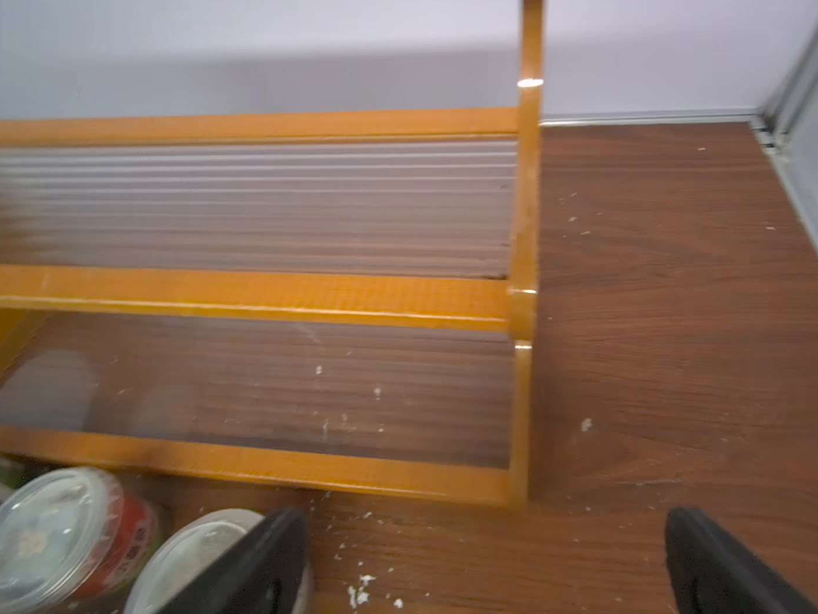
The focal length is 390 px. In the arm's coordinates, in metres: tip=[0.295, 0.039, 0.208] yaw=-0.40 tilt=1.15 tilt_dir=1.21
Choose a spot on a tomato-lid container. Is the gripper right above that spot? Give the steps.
Tomato-lid container: at (71, 537)
Going straight down, the gripper lands at: (484, 602)
Gap right in the image ≈ -0.233 m
Gap up in the image ≈ 0.022 m
Image right, in the arm's axes = (cos(yaw), sin(yaw)) = (cos(-0.40), sin(-0.40)) = (0.921, -0.389)
Image up, in the arm's axes = (-sin(yaw), cos(yaw)) = (0.389, 0.921)
Move = gap right × image right + gap up × image up = -0.233 × (0.921, -0.389) + 0.022 × (0.389, 0.921) = (-0.206, 0.111) m
Target = tip + move = (0.295, 0.039) + (-0.206, 0.111) = (0.089, 0.150) m
Length of the move = √((-0.206)² + 0.111²) = 0.234 m
Lined up (within 0.02 m)? 0.234 ≥ 0.02, so no
